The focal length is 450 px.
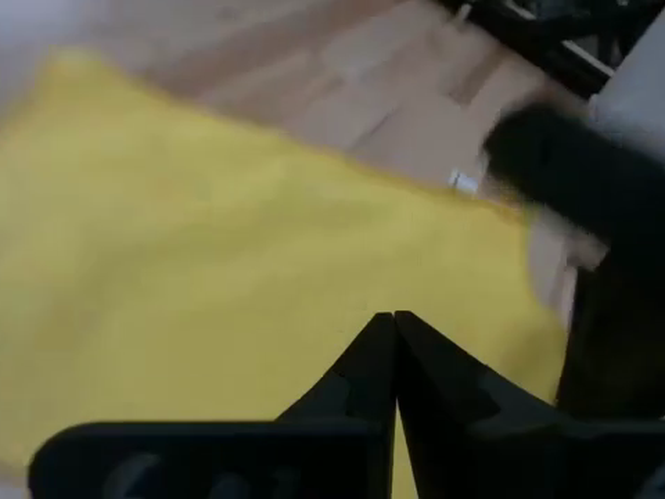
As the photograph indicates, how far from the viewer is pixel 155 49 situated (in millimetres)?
299

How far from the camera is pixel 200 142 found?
262 mm

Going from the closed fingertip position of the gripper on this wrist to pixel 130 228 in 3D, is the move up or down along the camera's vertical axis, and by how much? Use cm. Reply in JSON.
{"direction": "up", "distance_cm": 3.0}

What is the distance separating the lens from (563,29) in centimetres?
52.9

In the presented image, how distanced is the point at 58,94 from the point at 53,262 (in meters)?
0.108

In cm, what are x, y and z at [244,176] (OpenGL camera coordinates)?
(-5.0, 4.1, -25.8)

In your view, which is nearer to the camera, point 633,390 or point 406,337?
point 406,337

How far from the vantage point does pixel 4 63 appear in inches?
9.59

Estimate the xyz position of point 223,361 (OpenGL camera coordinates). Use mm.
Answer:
(-46, -47, -191)

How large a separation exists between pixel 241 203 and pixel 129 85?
0.339 feet

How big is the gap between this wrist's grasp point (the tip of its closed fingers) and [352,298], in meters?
0.126

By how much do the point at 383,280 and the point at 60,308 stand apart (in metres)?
0.153

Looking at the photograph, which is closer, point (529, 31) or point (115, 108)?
point (115, 108)

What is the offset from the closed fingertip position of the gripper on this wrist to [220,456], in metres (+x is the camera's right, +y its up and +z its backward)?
(-0.023, 0.004, 0.074)

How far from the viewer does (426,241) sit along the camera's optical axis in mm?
283

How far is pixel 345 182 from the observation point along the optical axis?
0.946ft

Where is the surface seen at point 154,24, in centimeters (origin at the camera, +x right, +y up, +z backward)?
(-12.3, 15.6, -31.4)

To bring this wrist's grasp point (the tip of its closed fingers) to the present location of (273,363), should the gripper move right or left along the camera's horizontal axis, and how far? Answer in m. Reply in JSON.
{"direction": "left", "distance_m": 0.040}

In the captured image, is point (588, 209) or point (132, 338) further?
point (132, 338)

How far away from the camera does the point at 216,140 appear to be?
26.8 centimetres

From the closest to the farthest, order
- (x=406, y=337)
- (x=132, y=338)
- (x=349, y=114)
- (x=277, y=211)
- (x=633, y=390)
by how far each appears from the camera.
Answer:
(x=406, y=337)
(x=633, y=390)
(x=132, y=338)
(x=277, y=211)
(x=349, y=114)

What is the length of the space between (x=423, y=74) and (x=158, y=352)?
13.99 inches

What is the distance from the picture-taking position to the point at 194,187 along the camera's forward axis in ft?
0.789

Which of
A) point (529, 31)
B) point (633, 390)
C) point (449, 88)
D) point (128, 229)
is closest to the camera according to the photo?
point (633, 390)

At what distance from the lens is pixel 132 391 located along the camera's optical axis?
0.170 meters

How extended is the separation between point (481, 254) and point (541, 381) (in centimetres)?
8.9

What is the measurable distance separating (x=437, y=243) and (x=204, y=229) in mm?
144
